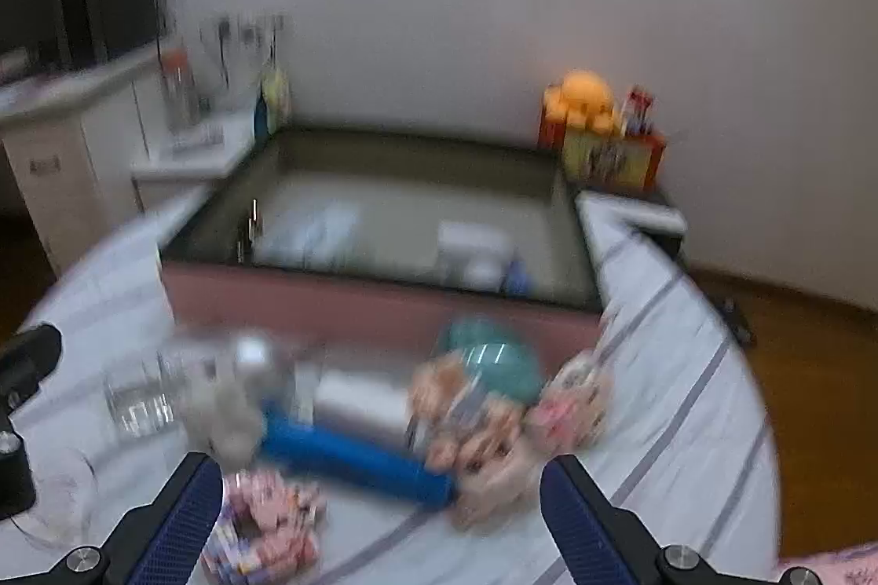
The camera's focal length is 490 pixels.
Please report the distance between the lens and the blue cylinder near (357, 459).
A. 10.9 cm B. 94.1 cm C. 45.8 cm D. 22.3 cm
D
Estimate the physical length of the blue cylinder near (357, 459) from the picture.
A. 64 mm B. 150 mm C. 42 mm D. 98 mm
D
